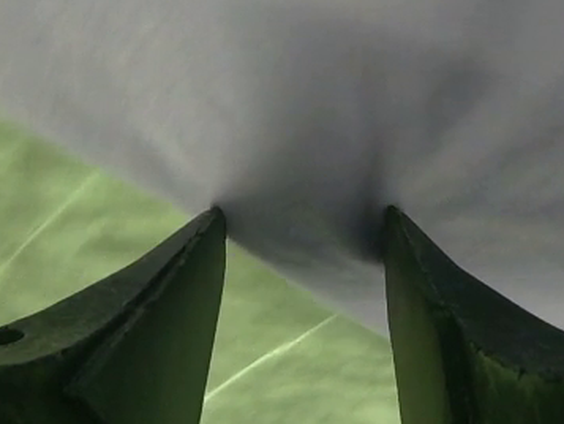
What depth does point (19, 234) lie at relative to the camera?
17.3 cm

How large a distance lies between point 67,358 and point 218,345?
5.09 inches

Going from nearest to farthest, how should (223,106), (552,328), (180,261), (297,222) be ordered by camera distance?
(552,328), (180,261), (223,106), (297,222)

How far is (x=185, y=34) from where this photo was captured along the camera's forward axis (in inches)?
4.74

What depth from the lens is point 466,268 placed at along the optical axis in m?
0.16

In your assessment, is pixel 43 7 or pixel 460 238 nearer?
pixel 43 7

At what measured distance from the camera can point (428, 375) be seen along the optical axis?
3.31 inches

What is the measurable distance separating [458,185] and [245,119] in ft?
0.16

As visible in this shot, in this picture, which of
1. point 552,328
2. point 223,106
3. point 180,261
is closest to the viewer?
point 552,328

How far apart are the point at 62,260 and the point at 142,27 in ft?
0.27

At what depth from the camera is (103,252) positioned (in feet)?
0.57

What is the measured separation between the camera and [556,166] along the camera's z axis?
0.427 feet

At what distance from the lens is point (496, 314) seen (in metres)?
0.09

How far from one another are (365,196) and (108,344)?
0.265 ft

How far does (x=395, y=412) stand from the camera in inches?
8.13

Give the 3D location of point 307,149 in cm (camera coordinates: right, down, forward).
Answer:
(0.6, -1.4, 13.8)

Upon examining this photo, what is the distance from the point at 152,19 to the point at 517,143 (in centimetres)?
7.9

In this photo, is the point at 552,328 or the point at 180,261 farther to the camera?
the point at 180,261

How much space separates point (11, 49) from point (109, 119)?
25 mm

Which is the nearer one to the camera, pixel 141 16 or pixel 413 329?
pixel 413 329

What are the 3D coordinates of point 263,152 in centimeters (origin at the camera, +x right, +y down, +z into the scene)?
(-0.4, -1.4, 14.1)

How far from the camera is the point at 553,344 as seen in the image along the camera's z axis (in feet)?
0.24

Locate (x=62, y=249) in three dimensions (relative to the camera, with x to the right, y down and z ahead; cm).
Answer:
(-5.9, 1.0, 17.4)
